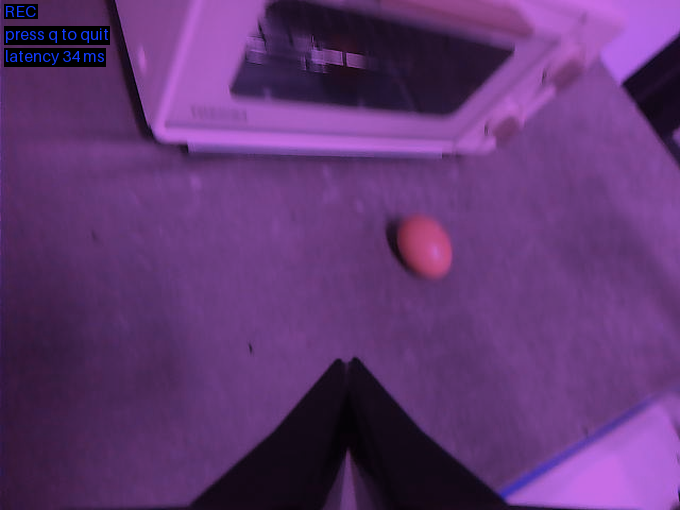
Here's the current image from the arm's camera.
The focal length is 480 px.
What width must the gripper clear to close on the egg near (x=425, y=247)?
Roughly 5.0 centimetres.
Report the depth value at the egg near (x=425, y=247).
I'd estimate 42.3 centimetres.
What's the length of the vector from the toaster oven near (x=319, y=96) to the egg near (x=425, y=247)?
Estimated: 15.6 centimetres.
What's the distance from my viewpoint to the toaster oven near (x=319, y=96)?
Close to 36.2 centimetres.
